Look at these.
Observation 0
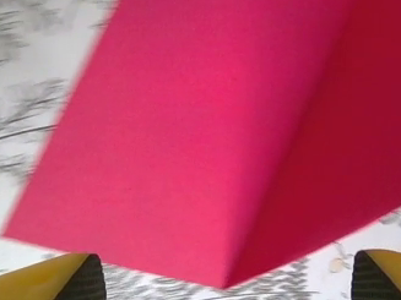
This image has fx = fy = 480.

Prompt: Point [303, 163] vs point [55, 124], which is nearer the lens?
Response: point [55, 124]

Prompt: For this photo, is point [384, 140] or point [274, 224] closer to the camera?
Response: point [384, 140]

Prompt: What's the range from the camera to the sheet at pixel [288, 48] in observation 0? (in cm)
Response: 19.5 cm

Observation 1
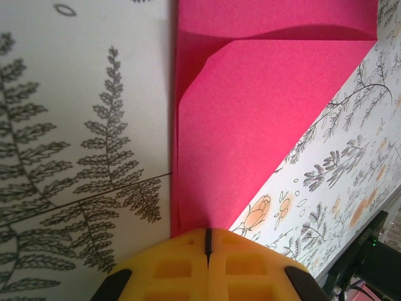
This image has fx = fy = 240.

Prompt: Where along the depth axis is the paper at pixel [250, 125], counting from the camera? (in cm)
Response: 8.4 cm

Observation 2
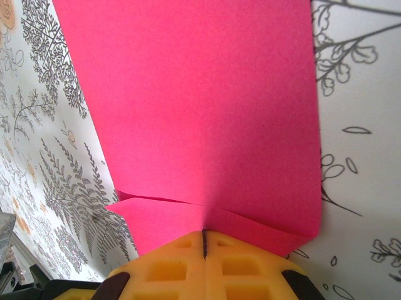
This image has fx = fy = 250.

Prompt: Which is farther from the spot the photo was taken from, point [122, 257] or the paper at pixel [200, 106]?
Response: point [122, 257]

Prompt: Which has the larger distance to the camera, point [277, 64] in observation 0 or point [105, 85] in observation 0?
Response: point [277, 64] in observation 0

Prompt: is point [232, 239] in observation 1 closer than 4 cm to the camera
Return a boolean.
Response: false

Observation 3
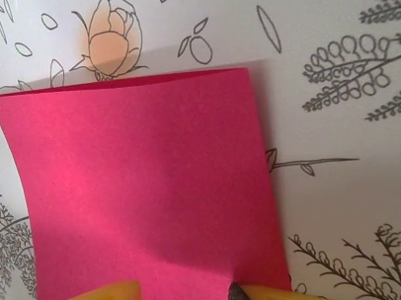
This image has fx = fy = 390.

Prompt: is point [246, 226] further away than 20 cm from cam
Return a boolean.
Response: false

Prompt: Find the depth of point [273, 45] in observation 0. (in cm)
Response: 19.0 cm

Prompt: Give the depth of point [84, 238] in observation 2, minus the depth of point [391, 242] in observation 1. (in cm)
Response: -40.7 cm

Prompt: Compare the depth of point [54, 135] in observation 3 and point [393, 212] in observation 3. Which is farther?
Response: point [54, 135] in observation 3

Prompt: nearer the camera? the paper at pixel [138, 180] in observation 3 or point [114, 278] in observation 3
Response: the paper at pixel [138, 180] in observation 3

